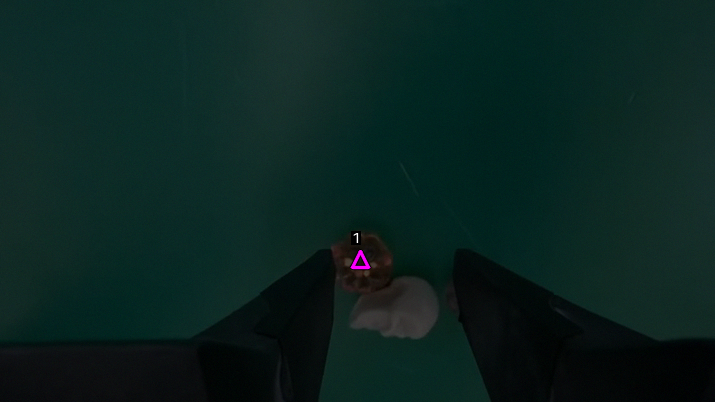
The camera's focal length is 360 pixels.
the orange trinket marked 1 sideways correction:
Left by 1.0 centimetres
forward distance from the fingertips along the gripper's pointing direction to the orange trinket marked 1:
2.0 centimetres
